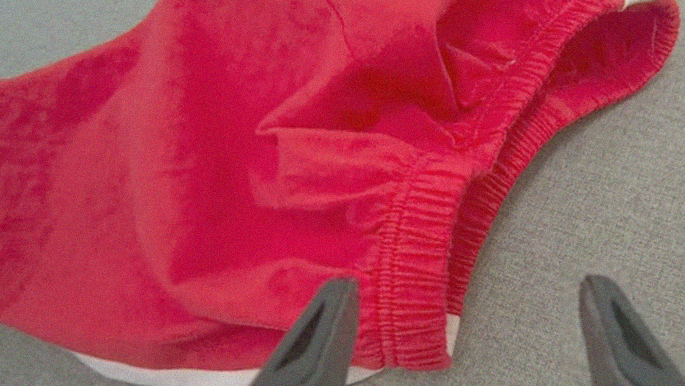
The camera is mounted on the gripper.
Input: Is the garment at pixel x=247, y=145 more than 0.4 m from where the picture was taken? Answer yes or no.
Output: No
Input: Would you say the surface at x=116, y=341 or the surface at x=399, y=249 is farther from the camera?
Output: The surface at x=116, y=341
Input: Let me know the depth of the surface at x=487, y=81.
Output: 0.192 m
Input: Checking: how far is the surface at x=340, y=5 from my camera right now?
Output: 0.169 m
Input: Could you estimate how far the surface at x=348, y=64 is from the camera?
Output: 0.164 m
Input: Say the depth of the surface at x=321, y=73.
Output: 0.169 m
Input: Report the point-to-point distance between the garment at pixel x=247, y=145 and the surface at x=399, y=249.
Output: 0.064 m
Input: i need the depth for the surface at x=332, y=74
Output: 0.165 m
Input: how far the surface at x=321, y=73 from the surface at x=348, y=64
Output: 0.009 m
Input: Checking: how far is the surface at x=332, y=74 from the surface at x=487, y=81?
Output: 0.059 m
